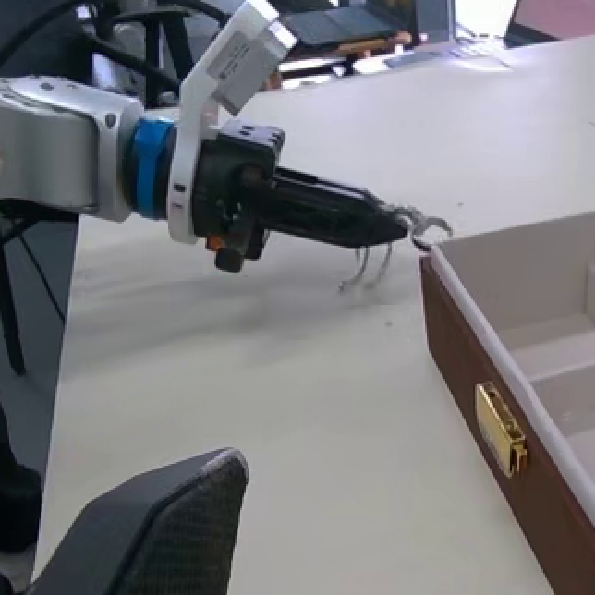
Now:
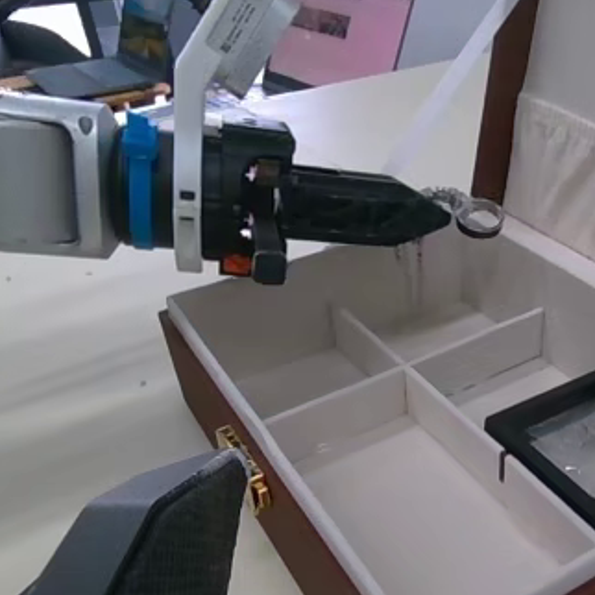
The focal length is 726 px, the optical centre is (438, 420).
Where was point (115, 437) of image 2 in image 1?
[361, 374]
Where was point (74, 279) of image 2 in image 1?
hidden
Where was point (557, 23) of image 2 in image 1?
out of view
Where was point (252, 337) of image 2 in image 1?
[506, 291]
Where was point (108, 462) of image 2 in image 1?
[353, 398]
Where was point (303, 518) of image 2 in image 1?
[568, 490]
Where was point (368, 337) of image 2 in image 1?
out of view
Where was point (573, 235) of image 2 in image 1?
out of view
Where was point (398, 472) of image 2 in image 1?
out of view
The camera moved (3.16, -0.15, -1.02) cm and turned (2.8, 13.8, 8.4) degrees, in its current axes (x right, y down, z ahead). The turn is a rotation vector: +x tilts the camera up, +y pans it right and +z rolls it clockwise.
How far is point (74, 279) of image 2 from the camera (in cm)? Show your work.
Match in image 1: hidden, so can't triangulate
Estimated depth ≈ 45.5 cm
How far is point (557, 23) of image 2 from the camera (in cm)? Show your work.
Match in image 1: out of view, so can't triangulate
Estimated depth ≈ 33.4 cm
